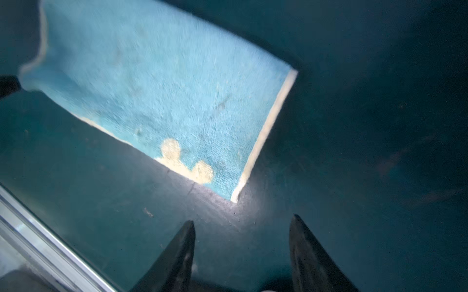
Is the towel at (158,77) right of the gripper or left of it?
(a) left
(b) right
a
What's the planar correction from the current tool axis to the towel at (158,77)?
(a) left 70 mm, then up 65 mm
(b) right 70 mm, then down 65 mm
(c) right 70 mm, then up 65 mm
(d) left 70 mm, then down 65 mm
a
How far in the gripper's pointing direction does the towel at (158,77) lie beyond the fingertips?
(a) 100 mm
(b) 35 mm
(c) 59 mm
a
